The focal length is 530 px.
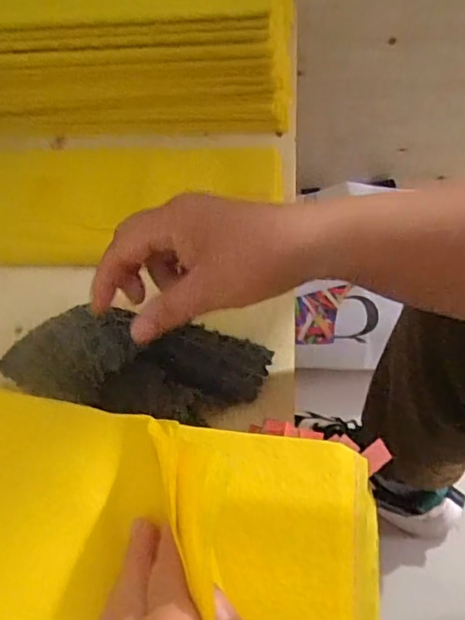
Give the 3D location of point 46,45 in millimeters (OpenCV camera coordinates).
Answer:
(-155, -220, 426)

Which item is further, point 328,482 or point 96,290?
point 96,290

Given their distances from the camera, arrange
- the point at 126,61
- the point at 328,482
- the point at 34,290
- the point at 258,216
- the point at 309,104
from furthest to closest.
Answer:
the point at 309,104, the point at 126,61, the point at 34,290, the point at 258,216, the point at 328,482

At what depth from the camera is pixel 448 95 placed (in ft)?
2.609

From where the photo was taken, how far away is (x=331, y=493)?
0.771 ft

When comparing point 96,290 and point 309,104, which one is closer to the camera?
point 96,290

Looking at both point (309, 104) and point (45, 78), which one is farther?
point (309, 104)

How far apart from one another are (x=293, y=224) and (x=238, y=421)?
12.2 cm

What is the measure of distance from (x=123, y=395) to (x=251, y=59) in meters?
0.294

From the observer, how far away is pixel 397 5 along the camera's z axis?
682mm

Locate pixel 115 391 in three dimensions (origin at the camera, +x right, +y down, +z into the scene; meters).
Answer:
(-0.070, 0.049, 0.313)

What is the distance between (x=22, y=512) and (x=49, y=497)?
0.013 meters

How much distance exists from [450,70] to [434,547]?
0.620 metres

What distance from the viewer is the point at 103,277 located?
0.293 m

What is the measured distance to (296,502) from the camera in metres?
0.233

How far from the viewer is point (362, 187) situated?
2.734 ft

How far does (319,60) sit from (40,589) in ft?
2.358

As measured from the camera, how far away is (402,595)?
664 mm

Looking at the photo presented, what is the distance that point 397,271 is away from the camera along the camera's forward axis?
282 millimetres

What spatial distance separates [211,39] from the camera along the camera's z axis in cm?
41.9

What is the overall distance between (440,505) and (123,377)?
48.3 centimetres

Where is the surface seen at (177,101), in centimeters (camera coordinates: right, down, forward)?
(-4.9, -18.6, 47.1)

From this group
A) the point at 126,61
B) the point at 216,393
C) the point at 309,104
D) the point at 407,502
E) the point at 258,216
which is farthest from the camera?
the point at 309,104
